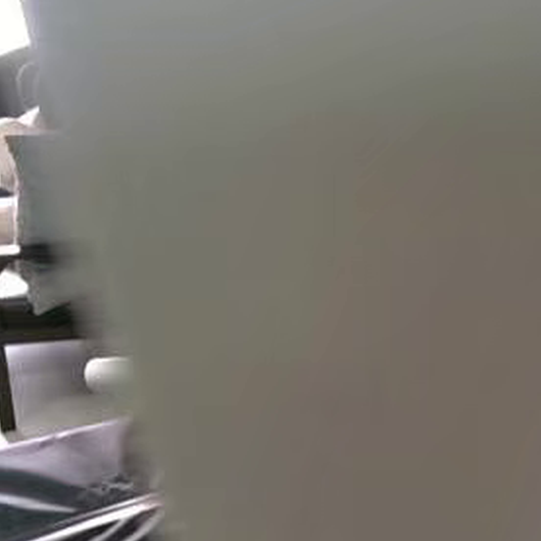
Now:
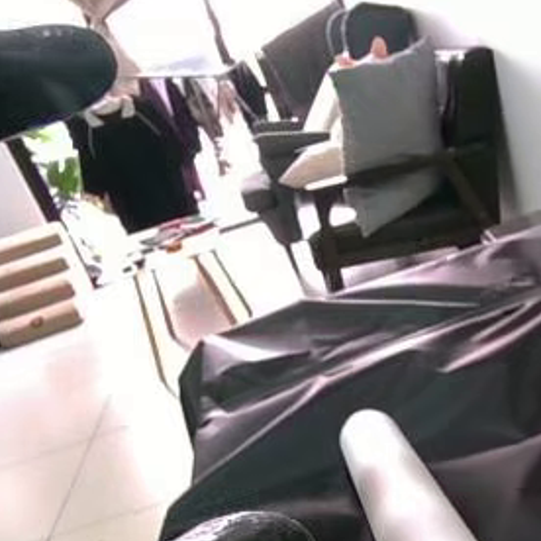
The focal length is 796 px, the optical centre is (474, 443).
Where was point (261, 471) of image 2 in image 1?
out of view
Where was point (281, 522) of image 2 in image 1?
on the gripper
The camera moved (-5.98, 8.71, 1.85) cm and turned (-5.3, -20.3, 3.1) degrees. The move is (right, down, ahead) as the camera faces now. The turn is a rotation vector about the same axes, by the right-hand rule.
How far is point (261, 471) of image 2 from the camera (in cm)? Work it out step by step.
Match in image 1: out of view, so can't triangulate
Depth by eye ≈ 36.1 cm
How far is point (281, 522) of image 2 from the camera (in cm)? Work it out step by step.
Match in image 1: it moves with the camera, so can't triangulate
Depth by eye ≈ 9.7 cm
